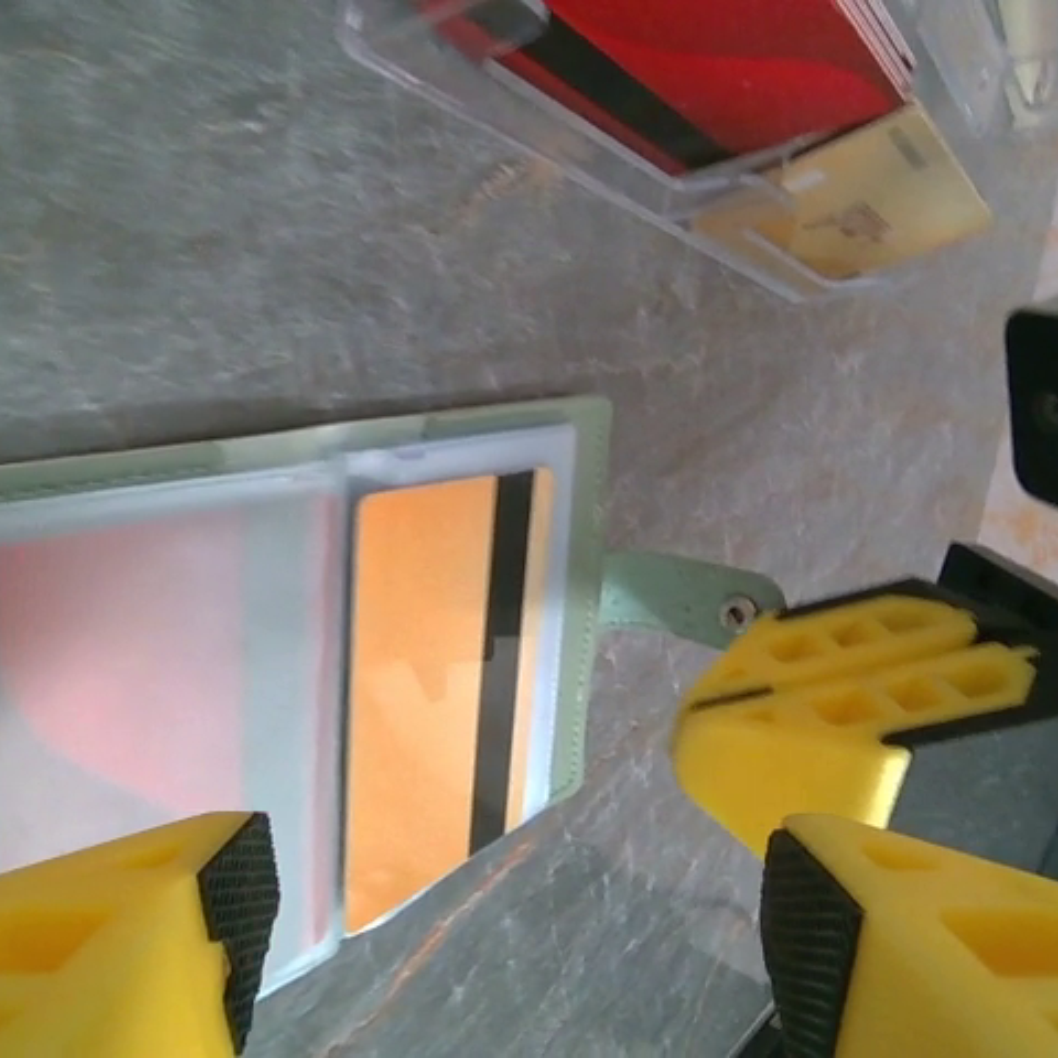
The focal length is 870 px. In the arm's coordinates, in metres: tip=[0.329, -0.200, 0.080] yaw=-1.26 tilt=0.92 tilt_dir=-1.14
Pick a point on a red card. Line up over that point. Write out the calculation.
Red card: pixel (100, 662)
Spot straight below the gripper: (178, 672)
Gap right in the image ≈ -0.011 m
Gap up in the image ≈ 0.007 m
Image right, in the arm's axes = (cos(yaw), sin(yaw)) = (cos(-1.26), sin(-1.26)) = (0.306, -0.952)
Image up, in the arm's axes = (-sin(yaw), cos(yaw)) = (0.952, 0.306)
Move = gap right × image right + gap up × image up = -0.011 × (0.306, -0.952) + 0.007 × (0.952, 0.306) = (0.003, 0.013) m
Target = tip + move = (0.329, -0.200) + (0.003, 0.013) = (0.332, -0.187) m
Distance to move = √(0.003² + 0.013²) = 0.013 m
Lined up before the move (within 0.02 m)? 0.013 < 0.02, so yes
